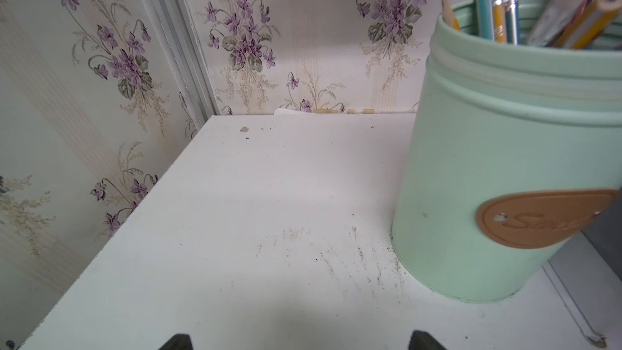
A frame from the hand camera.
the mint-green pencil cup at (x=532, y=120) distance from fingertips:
12.2 centimetres
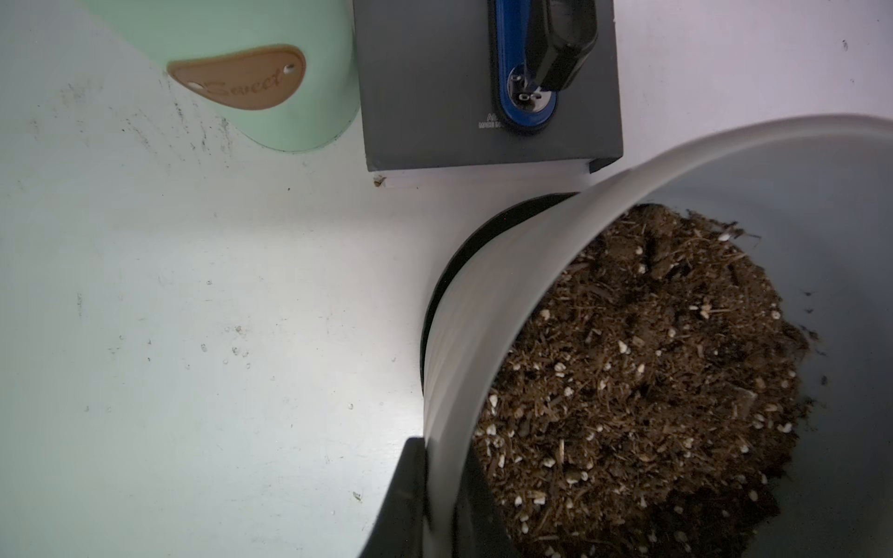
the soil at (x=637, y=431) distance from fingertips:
11.8 centimetres
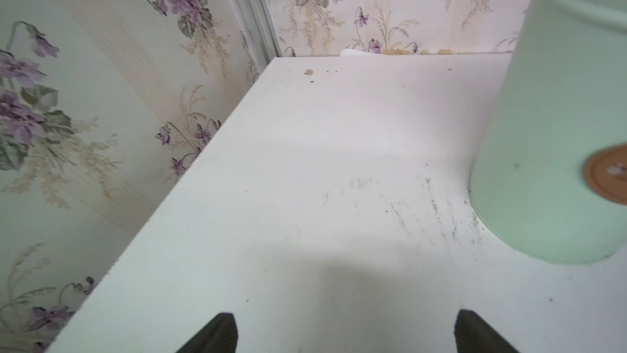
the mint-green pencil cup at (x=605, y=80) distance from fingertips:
13.1 centimetres
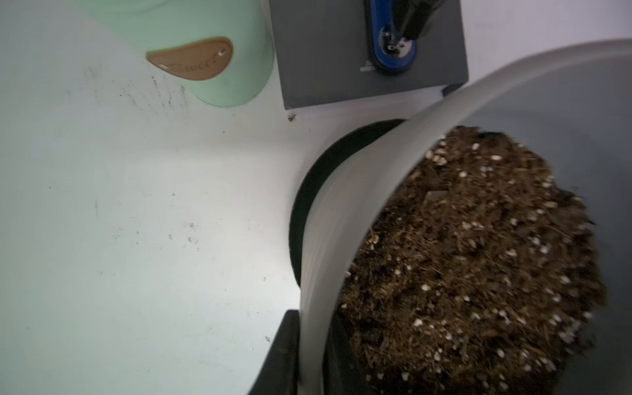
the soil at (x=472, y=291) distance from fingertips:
11.5 centimetres
